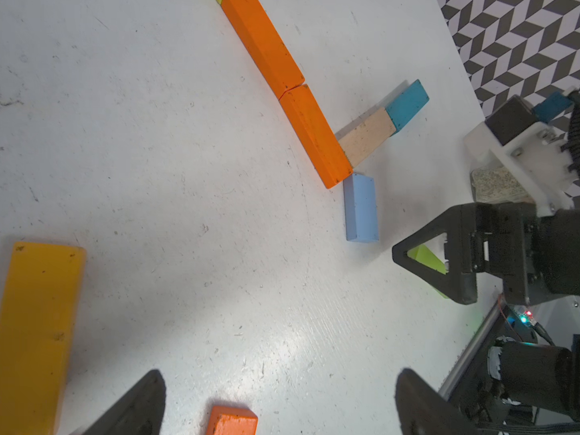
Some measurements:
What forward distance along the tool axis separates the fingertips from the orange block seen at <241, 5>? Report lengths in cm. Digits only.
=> 22.1
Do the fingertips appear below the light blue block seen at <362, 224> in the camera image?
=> yes
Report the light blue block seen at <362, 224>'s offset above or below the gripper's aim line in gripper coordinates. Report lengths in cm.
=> 3.0 down
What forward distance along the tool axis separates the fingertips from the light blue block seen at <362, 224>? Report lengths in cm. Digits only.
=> 16.6
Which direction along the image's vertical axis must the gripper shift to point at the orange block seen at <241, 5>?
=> up
